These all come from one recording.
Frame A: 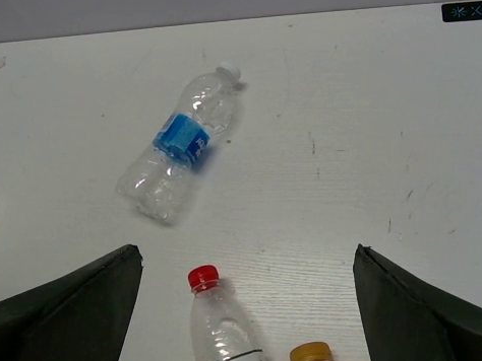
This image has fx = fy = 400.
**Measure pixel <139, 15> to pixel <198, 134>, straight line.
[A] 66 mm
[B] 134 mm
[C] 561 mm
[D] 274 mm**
[D] 274 mm

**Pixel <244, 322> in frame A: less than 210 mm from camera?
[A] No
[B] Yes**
[A] No

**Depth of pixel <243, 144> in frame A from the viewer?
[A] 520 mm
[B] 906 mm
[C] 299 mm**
[A] 520 mm

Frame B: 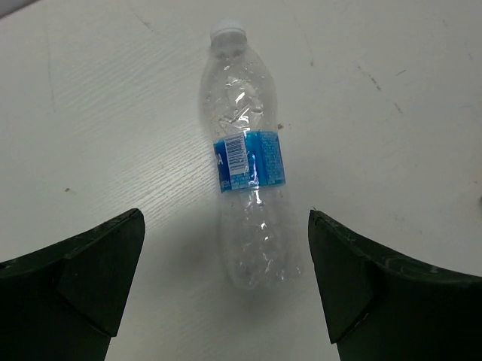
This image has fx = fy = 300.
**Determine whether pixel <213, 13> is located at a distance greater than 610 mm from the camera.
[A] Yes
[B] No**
[B] No

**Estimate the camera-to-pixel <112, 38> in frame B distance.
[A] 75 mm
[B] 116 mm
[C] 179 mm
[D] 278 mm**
[D] 278 mm

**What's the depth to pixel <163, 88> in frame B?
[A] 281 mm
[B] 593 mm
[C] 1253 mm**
[A] 281 mm

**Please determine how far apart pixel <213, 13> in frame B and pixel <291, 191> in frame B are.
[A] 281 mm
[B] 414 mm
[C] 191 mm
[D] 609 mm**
[C] 191 mm

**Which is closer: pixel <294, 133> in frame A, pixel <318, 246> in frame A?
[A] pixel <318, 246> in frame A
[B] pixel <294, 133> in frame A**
[A] pixel <318, 246> in frame A

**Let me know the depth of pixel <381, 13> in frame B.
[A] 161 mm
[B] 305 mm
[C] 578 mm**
[B] 305 mm

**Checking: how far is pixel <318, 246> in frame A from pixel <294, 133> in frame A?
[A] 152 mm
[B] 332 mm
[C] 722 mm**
[A] 152 mm

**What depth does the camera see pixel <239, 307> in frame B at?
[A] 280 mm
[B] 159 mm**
[A] 280 mm

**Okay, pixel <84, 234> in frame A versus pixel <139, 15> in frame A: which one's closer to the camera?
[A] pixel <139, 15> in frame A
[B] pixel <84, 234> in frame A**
[B] pixel <84, 234> in frame A

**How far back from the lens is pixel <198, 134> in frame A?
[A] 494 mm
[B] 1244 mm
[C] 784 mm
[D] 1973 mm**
[A] 494 mm

